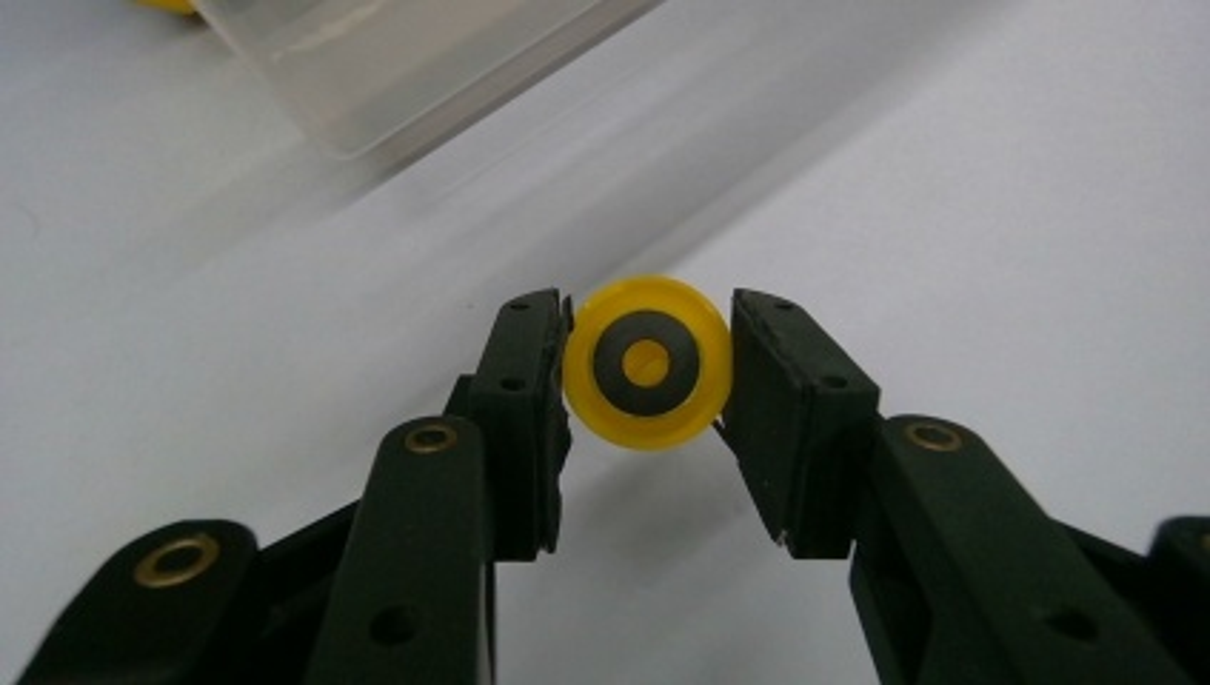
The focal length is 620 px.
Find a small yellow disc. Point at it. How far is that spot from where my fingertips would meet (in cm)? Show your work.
Where the fingertips would meet: at (657, 384), depth ≈ 11.4 cm
Small yellow disc: at (649, 343), depth ≈ 9.4 cm
Forward = object depth - fingertip depth = 9.4 - 11.4 = -2.0 cm
Right of the fingertips ≈ -0.3 cm
Down from the fingertips ≈ -0.7 cm
Total distance = sqrt(forward^2 + right^2 + down^2) = sqrt((-2.0)^2 + (-0.3)^2 + (-0.7)^2) = 2.1 cm
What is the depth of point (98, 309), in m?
0.157
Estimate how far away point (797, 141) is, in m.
0.161
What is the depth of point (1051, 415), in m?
0.136
